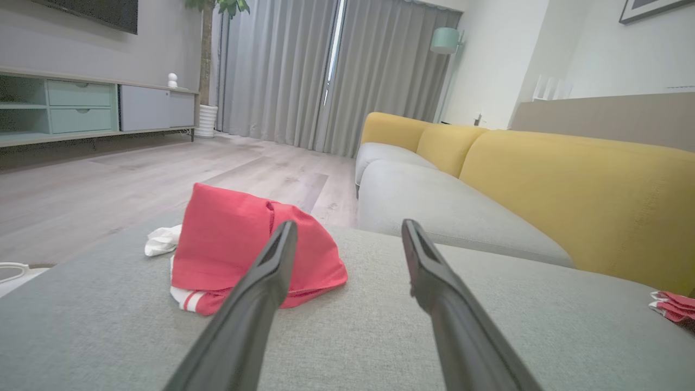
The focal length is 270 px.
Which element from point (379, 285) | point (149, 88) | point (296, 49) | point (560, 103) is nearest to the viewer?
point (379, 285)

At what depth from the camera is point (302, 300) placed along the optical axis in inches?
10.70

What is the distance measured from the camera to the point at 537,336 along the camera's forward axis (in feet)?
0.938

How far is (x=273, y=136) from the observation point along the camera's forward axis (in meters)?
3.730

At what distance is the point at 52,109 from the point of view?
4.394ft

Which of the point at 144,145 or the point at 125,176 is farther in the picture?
the point at 144,145

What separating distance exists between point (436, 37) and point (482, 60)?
2.423 ft

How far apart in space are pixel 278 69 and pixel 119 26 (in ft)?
6.091

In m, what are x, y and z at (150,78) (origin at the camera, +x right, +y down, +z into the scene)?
(-1.813, -1.182, 2.374)

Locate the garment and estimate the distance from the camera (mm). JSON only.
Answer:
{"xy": [228, 247], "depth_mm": 241}

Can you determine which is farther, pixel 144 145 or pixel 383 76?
pixel 383 76

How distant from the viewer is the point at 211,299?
242mm

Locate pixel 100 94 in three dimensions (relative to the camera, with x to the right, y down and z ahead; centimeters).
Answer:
(-154.8, -70.2, 159.2)

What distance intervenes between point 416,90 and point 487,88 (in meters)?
1.451

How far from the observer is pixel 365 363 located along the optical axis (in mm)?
222

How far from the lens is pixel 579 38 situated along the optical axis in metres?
1.606

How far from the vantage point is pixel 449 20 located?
3260mm

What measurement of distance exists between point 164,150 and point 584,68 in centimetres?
305.4
